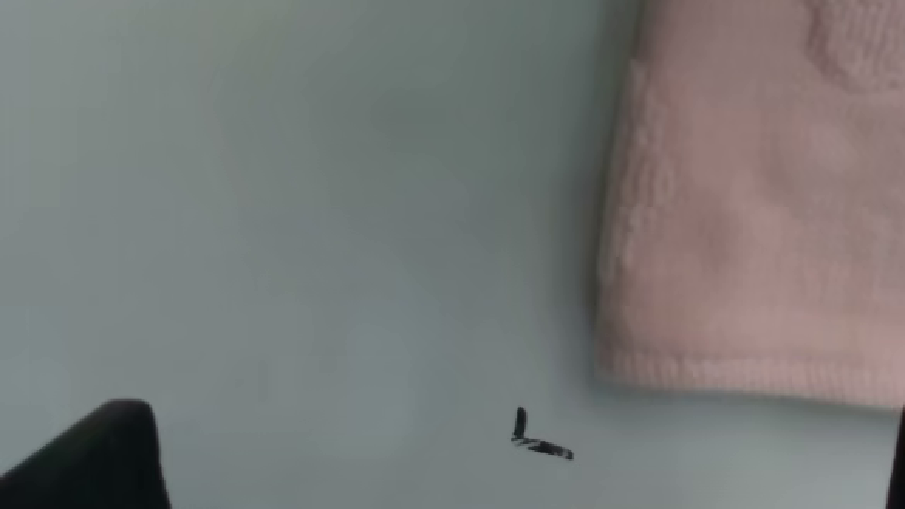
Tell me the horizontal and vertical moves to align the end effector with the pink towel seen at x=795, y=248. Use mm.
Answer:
To line the gripper up with the pink towel, it should move 47 millimetres right and 4 millimetres up.
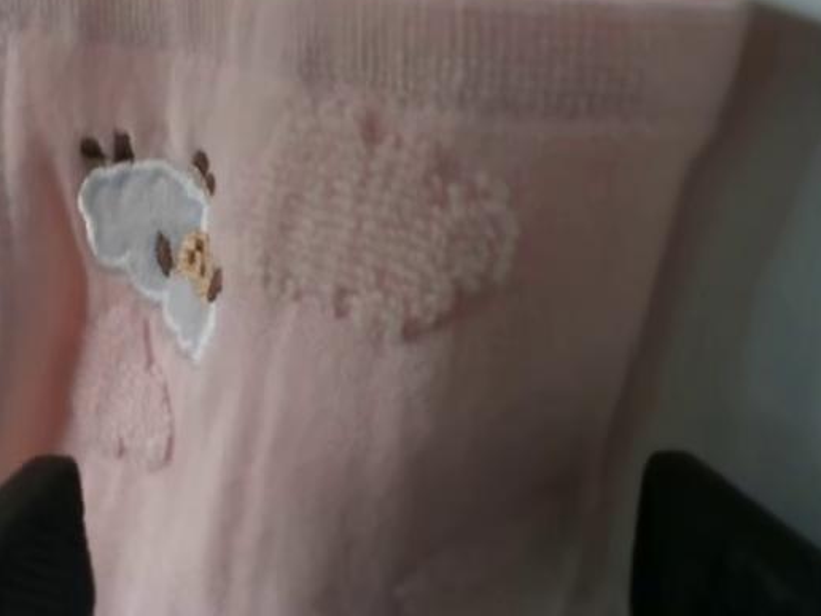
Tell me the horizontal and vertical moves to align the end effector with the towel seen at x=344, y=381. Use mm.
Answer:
To line the gripper up with the towel seen at x=344, y=381, it should move 2 millimetres left and 7 millimetres up.
